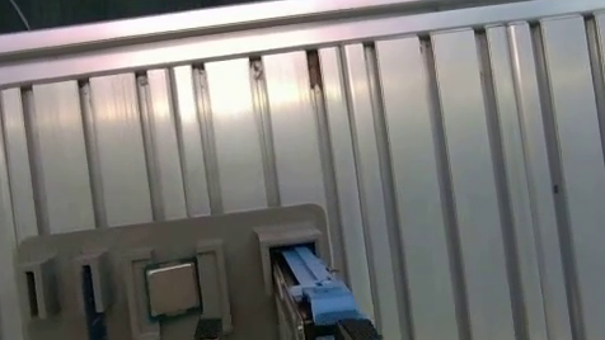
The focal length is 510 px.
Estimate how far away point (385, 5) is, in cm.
35.1
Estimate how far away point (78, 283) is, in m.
0.311
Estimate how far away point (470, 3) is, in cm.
35.6
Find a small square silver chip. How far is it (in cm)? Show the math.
Position in the image: (172, 287)
Edge pixels: (170, 264), (176, 315)
Size in the image = √((176 − 170)² + (315 − 264)²) = 51 px
Real size ≈ 3.4 cm
Distance from the camera = focal length × real size / size in the image = 510 × 3.4 / 51 = 34.0 cm
